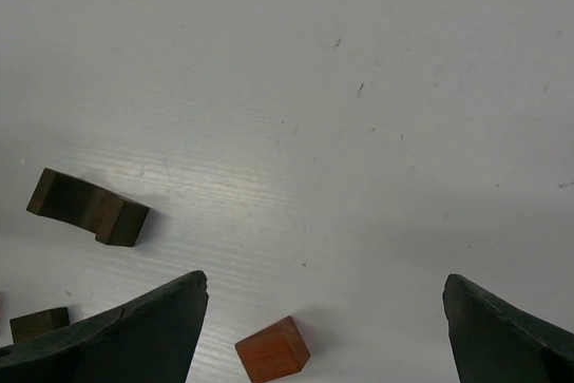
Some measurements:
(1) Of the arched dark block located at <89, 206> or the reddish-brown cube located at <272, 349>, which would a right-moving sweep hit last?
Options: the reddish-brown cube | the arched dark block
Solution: the reddish-brown cube
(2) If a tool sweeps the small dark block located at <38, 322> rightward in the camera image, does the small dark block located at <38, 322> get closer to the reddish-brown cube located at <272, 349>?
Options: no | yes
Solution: yes
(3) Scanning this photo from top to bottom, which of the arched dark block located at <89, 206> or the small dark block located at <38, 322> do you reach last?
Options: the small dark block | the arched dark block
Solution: the small dark block
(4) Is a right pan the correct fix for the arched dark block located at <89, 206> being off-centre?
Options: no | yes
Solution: no
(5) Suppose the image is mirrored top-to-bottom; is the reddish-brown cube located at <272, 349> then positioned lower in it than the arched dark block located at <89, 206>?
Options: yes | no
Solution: no
